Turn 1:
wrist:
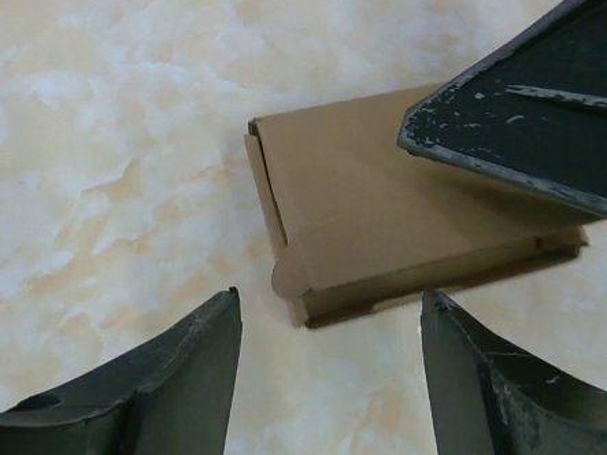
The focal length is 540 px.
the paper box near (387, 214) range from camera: 15.9 centimetres
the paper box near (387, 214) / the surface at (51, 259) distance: 15.2 centimetres
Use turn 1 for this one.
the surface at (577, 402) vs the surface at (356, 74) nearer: the surface at (577, 402)
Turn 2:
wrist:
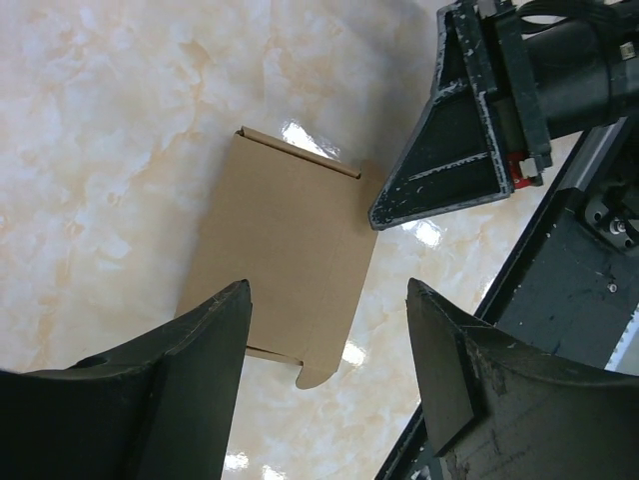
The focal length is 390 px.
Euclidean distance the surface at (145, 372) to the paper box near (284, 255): 18.3 centimetres
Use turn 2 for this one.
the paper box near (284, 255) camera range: 25.0 centimetres
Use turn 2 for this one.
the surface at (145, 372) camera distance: 6.7 centimetres
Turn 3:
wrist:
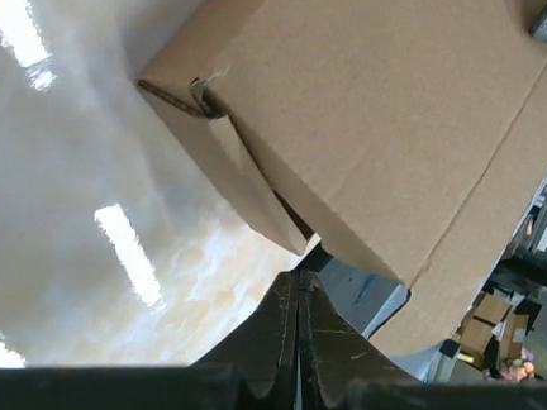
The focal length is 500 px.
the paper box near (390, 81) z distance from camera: 12.8 centimetres
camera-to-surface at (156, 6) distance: 11.8 centimetres
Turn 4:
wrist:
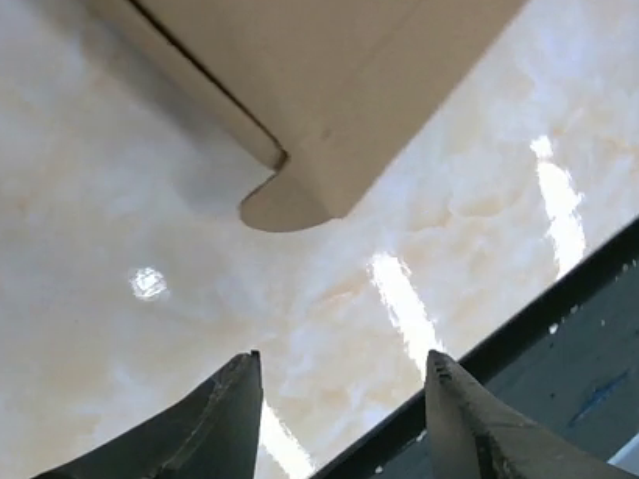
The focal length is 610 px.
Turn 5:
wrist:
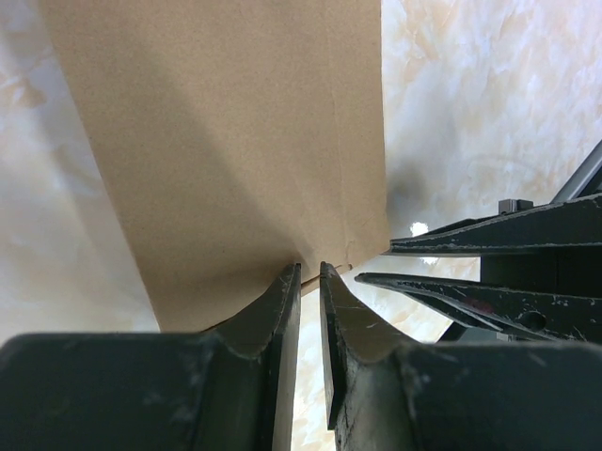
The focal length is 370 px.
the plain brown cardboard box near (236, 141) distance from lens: 12.2 centimetres
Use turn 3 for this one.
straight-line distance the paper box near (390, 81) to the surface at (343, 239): 4.4 centimetres
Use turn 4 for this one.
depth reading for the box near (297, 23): 13.9 centimetres
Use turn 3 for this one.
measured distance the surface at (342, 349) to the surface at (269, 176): 5.5 centimetres
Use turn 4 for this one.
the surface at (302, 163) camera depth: 15.2 centimetres
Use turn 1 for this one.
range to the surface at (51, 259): 23.1 centimetres
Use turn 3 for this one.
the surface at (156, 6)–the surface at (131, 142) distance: 3.4 centimetres
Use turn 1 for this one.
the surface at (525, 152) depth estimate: 13.7 centimetres
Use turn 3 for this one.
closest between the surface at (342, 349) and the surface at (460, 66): the surface at (342, 349)
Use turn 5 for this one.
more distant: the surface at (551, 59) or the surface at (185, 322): the surface at (551, 59)
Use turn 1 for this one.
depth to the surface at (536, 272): 24.9 centimetres
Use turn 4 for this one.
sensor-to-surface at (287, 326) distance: 20.3 centimetres
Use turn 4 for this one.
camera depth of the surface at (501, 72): 20.7 centimetres
